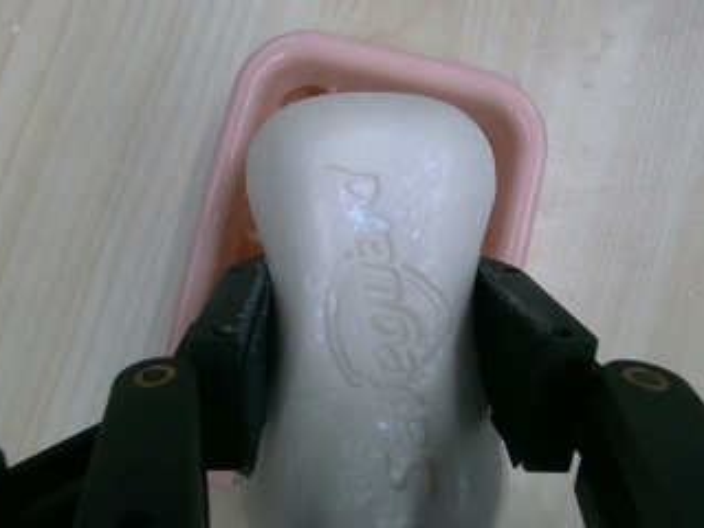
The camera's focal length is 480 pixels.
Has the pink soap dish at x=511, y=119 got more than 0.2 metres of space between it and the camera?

no

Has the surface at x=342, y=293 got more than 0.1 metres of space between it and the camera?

no

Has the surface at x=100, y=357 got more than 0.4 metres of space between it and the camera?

no

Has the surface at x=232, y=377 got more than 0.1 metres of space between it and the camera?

no

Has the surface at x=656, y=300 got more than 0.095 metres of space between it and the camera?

yes

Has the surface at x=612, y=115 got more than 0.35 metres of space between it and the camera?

no

